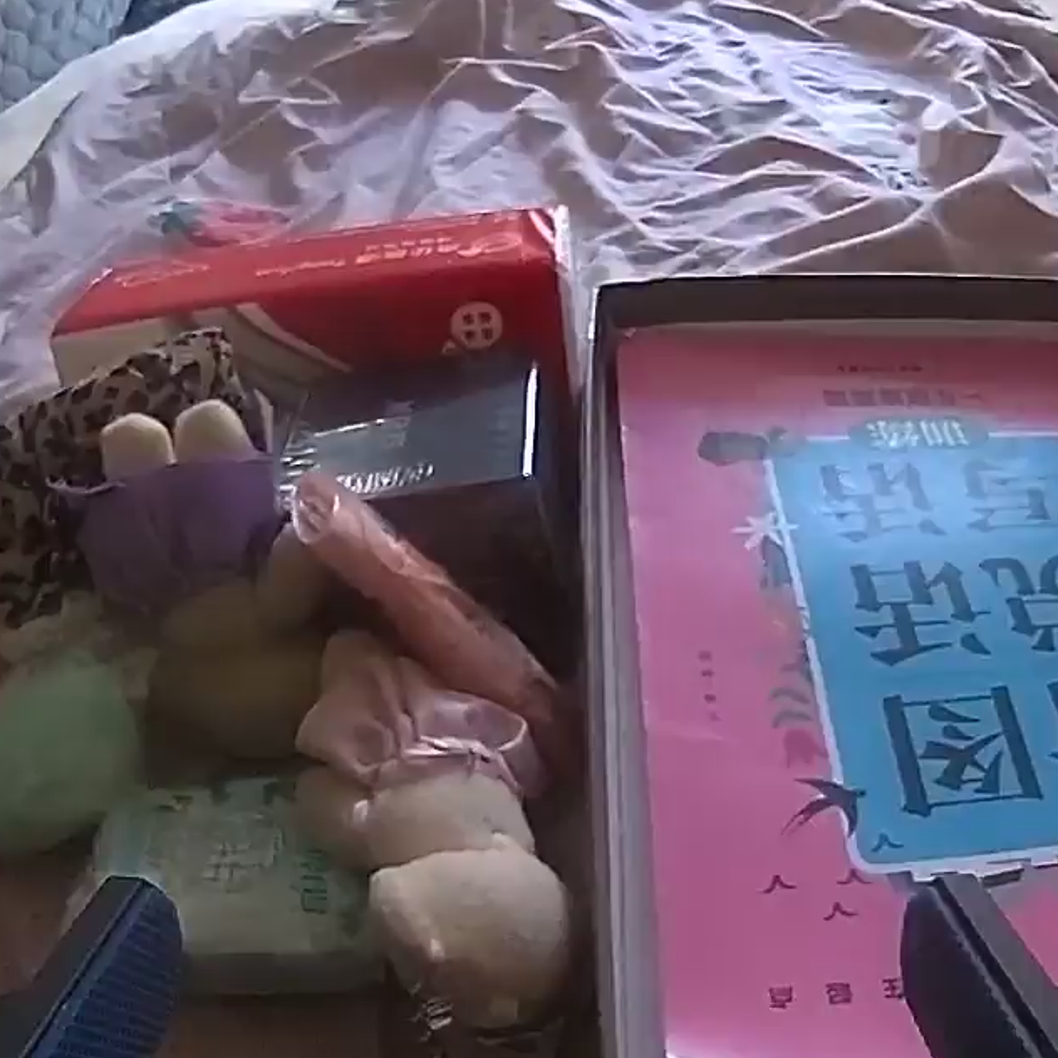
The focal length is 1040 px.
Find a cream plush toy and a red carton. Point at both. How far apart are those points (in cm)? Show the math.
Cream plush toy: pixel (423, 773), depth ≈ 21.7 cm
Red carton: pixel (368, 295), depth ≈ 31.2 cm
Difference in the image plane ≈ 13.6 cm
Depth difference = 31.2 − 21.7 = 9.5 cm
Total distance = √(difference in the image plane² + depth difference²) = √(13.6² + 9.5²) = 16.6 cm
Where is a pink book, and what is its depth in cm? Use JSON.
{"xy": [954, 606], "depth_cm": 28.7}
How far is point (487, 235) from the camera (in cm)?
32.8
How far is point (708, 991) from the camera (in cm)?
21.2
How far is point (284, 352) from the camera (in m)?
0.318
